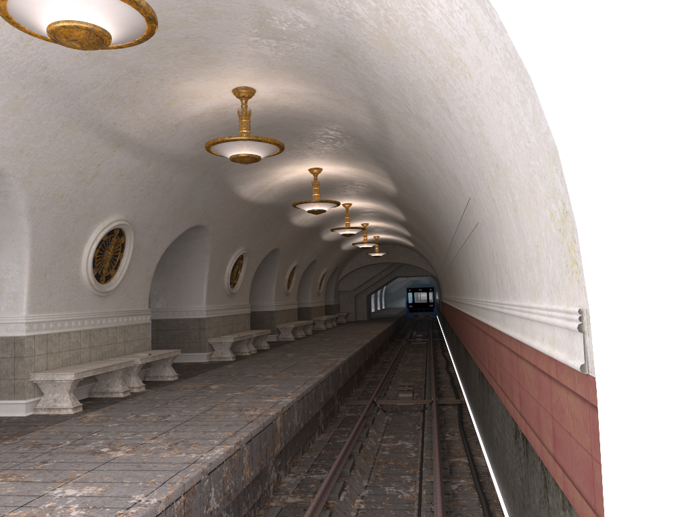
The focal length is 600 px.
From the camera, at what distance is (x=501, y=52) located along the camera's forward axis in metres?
2.63

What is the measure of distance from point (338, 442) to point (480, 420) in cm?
233

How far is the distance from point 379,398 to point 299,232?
7.08 metres

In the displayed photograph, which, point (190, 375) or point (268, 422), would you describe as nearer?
point (268, 422)

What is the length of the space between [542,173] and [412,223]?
1427 centimetres

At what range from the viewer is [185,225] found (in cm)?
1125

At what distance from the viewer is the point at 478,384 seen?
31.6 feet

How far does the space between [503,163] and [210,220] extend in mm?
9342

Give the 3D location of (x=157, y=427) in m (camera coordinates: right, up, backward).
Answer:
(-1.99, -1.80, -6.37)

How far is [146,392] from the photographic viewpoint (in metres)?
8.87

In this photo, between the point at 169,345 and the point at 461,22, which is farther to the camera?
the point at 169,345

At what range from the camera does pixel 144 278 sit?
1039 cm

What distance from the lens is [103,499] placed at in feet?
13.2

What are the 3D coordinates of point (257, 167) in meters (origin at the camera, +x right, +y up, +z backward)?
(-1.66, 1.74, -11.36)

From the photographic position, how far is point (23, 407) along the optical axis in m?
7.31

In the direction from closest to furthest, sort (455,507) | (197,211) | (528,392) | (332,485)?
(528,392) < (455,507) < (332,485) < (197,211)

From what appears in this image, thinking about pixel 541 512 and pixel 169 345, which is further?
pixel 169 345

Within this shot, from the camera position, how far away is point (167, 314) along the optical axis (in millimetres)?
13429

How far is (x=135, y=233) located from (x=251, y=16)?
5202 millimetres

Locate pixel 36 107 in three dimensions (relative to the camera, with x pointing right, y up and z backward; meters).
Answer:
(-3.19, 1.56, -6.18)

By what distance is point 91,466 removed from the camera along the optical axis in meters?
4.90

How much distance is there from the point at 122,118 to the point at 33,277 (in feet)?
7.55

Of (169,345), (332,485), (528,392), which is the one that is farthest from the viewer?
(169,345)
